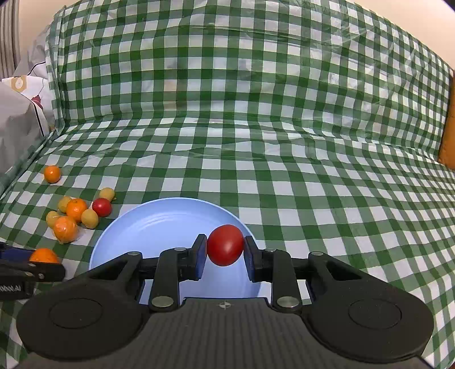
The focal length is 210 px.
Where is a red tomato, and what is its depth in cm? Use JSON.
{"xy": [225, 244], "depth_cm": 12.7}
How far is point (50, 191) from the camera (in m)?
0.306
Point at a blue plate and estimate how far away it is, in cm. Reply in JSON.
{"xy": [159, 223], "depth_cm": 27.9}
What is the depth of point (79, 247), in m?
0.234
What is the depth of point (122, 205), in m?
0.307
